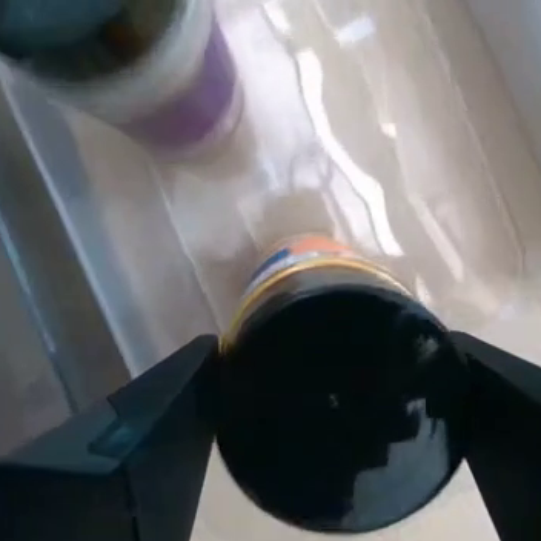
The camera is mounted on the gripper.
Right now, the black lid at (337, 403) is 25 millimeters from the gripper tips.
